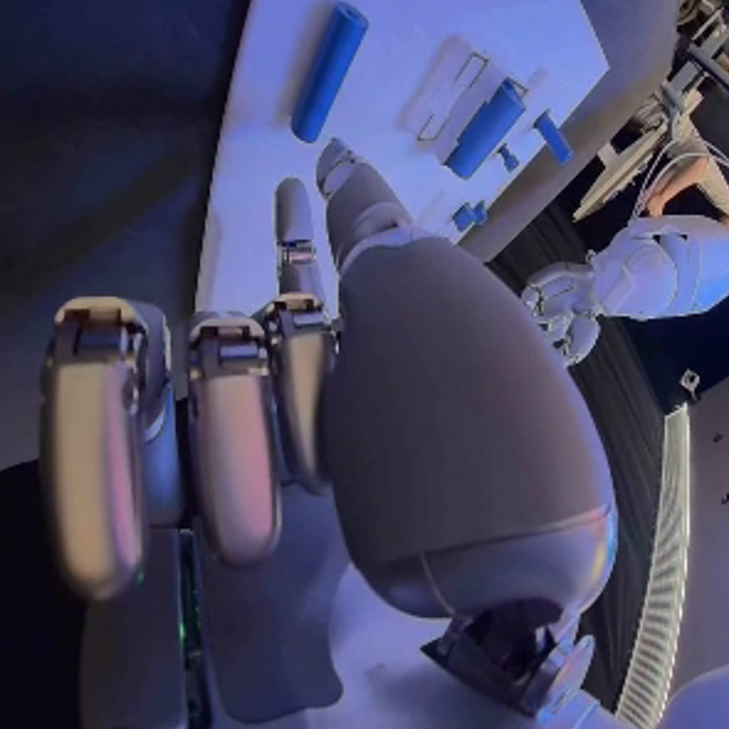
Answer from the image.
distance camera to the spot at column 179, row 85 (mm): 94
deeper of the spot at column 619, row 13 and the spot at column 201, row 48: spot at column 619, row 13
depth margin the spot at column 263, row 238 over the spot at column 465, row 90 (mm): 42
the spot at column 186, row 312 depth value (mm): 229
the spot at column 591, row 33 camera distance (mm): 185
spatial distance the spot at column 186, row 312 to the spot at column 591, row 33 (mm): 391
